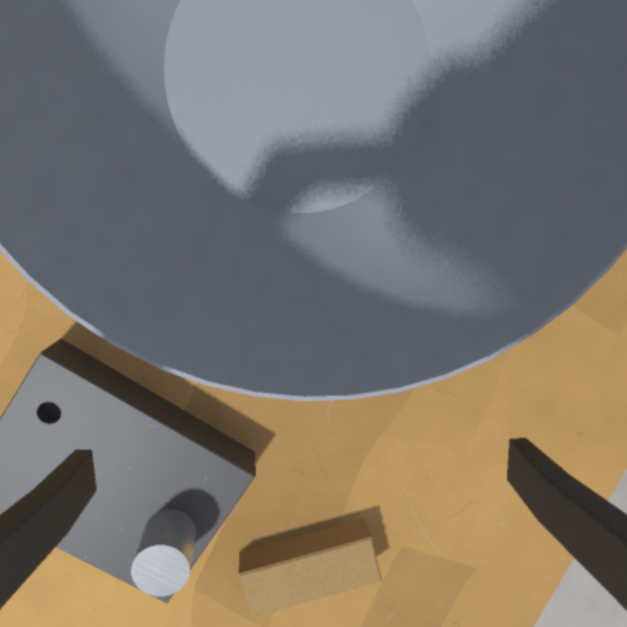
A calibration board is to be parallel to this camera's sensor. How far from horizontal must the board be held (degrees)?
13
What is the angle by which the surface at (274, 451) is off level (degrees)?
0
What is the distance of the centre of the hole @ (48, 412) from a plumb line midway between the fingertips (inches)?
3
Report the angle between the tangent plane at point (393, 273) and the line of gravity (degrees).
36
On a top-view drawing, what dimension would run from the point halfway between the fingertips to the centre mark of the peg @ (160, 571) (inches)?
3
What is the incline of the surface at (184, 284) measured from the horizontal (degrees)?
60
